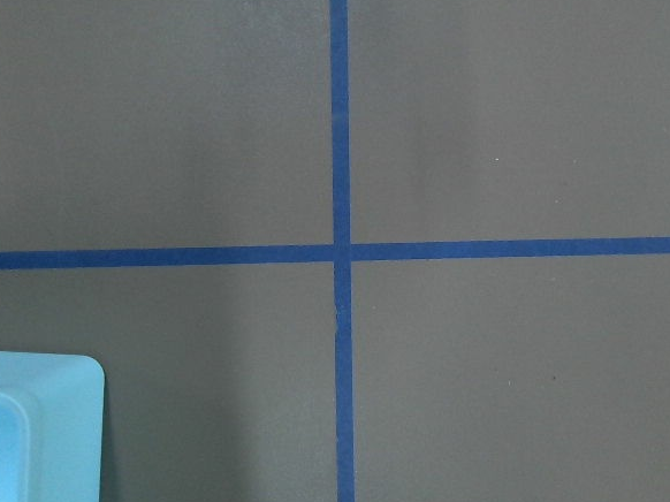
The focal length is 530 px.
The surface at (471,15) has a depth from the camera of 316 millimeters.
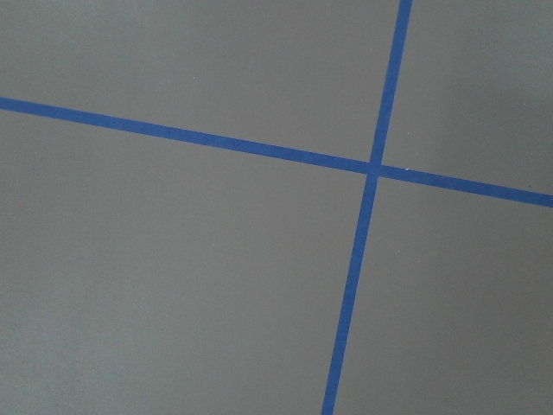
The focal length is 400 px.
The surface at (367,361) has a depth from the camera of 349 millimeters.
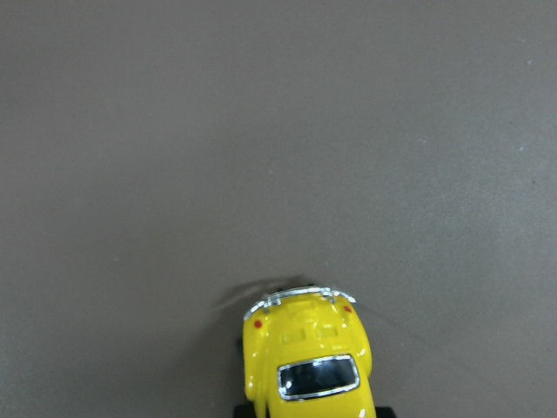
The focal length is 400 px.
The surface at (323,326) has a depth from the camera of 136 millimeters.
